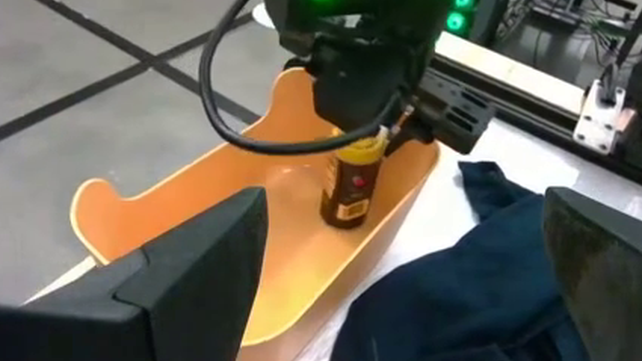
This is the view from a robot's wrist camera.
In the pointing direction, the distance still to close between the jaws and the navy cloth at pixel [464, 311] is 24.8 cm.
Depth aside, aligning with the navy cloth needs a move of 7.5 cm to the right and 24.1 cm down.
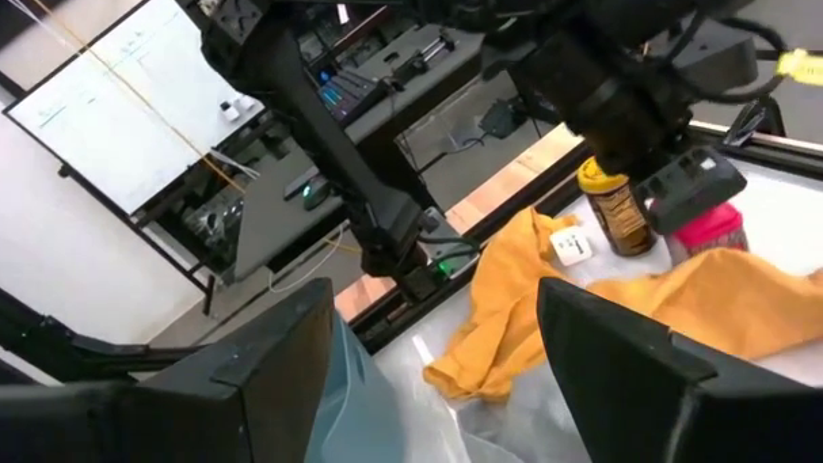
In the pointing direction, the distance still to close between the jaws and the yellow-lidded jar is 31.6 cm.
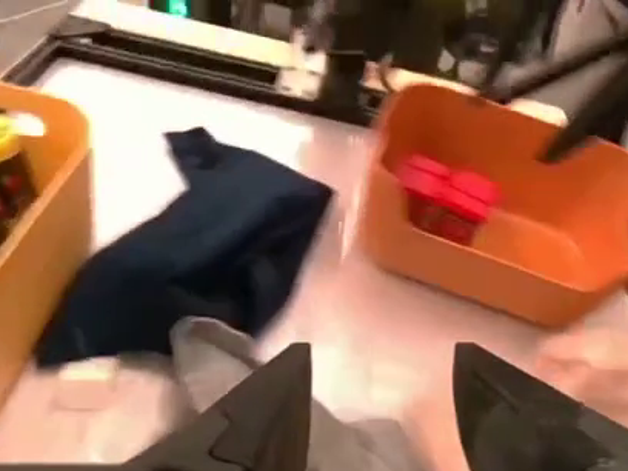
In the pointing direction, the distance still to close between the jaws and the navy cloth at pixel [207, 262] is 30.8 cm.
